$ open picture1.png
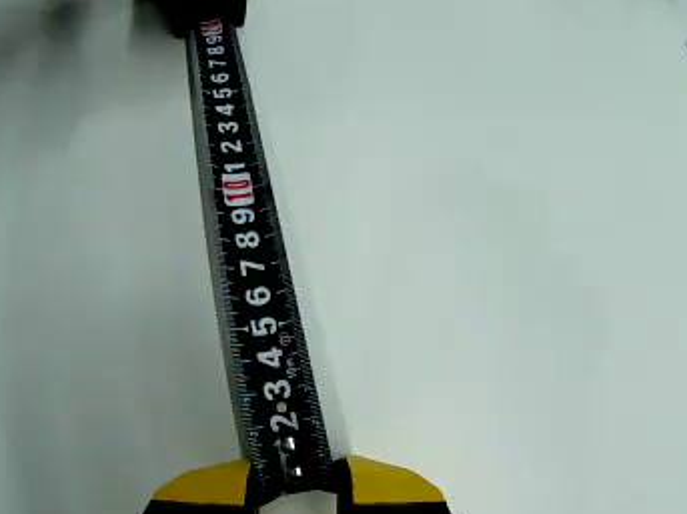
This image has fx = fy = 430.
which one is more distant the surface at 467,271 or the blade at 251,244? The surface at 467,271.
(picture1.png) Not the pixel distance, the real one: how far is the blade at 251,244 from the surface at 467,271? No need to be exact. 80 millimeters.
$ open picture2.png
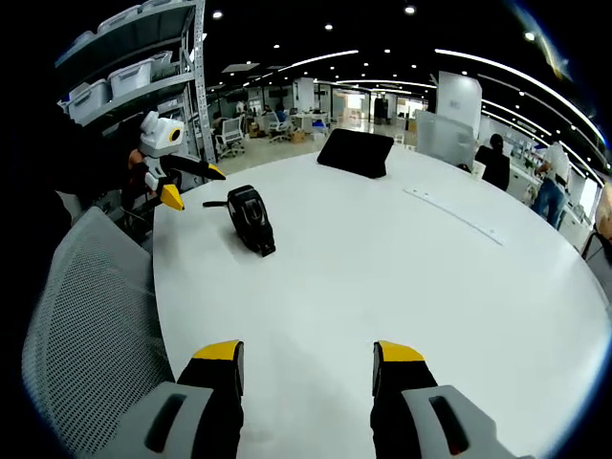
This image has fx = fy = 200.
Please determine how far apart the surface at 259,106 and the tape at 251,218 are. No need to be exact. 5884 millimeters.
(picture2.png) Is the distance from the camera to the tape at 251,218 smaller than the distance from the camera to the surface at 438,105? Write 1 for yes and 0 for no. 1
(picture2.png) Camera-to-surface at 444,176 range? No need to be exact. 539 millimeters.
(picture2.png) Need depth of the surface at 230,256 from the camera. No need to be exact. 296 millimeters.
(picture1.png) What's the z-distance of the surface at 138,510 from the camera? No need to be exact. 116 millimeters.
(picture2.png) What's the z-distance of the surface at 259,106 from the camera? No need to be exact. 4619 millimeters.
